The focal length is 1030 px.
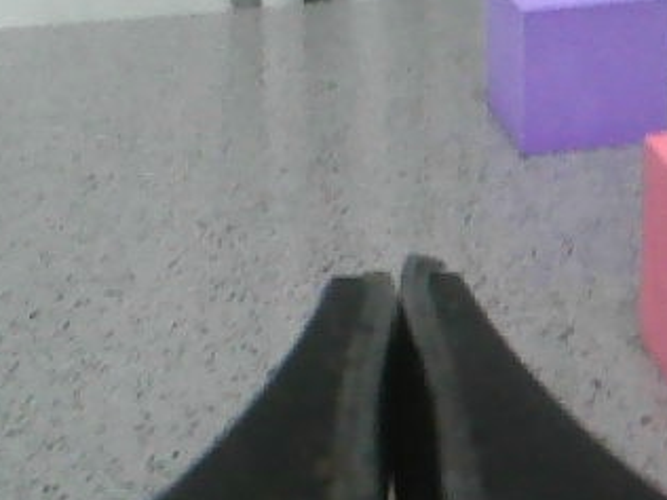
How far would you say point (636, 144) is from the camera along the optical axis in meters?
0.41

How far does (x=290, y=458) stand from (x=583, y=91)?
340mm

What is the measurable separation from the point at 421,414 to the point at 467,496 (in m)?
0.02

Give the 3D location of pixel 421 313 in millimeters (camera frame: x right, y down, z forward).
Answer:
(9, 7, 109)

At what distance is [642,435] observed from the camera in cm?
25.7

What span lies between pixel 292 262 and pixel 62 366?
8.0 cm

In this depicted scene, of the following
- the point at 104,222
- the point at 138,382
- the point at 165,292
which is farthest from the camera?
the point at 104,222

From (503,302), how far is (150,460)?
11.3cm

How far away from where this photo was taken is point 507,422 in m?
0.09

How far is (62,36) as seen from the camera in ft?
2.00

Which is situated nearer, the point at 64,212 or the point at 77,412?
the point at 77,412

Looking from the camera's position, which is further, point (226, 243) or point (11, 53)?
point (11, 53)

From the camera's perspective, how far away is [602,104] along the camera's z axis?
1.311 feet

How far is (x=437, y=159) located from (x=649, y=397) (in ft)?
0.54

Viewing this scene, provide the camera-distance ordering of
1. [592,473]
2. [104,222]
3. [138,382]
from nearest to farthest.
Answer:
1. [592,473]
2. [138,382]
3. [104,222]

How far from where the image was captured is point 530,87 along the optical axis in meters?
0.39

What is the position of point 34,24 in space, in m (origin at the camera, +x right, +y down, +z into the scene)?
(-0.185, -0.139, 0.640)

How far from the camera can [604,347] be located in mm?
290

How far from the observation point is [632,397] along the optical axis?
0.887ft

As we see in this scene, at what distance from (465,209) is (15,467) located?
0.572ft

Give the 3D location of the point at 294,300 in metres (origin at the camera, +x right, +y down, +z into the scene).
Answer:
(-0.012, 0.015, 0.325)

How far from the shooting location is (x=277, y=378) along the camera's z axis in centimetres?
9.6

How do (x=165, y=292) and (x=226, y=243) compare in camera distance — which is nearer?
(x=165, y=292)
